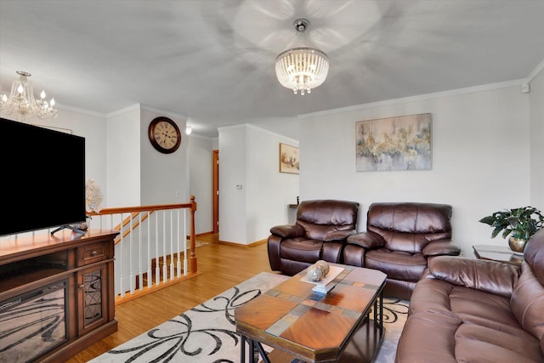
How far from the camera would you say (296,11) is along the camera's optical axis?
1822 millimetres

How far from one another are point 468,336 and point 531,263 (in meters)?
0.87

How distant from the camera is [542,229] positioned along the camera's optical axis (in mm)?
1778

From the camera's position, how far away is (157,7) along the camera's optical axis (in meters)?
1.76

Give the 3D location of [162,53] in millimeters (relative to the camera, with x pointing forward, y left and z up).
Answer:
(2391, 1025, 1205)

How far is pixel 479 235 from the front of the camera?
3.21 metres

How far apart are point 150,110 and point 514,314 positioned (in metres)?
4.67

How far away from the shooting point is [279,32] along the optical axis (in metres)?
2.08

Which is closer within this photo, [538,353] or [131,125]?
[538,353]

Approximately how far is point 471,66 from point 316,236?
264 cm

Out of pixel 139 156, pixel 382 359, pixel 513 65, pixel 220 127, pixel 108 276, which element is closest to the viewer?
pixel 382 359

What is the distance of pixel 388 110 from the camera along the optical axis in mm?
3787

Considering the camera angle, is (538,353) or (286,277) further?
(286,277)

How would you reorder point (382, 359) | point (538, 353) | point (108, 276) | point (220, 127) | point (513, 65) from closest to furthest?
point (538, 353), point (382, 359), point (108, 276), point (513, 65), point (220, 127)

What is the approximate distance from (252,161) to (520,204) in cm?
411

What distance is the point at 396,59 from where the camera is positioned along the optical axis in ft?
8.32

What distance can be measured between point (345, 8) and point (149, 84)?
8.01 feet

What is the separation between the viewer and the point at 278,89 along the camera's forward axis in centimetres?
332

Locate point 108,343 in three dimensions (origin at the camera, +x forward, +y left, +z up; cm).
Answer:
(202, 130, -128)

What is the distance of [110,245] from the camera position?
2205mm

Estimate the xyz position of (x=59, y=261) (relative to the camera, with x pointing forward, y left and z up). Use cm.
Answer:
(188, 157, -59)

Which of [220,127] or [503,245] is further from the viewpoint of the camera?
[220,127]

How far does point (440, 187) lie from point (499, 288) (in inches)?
75.3
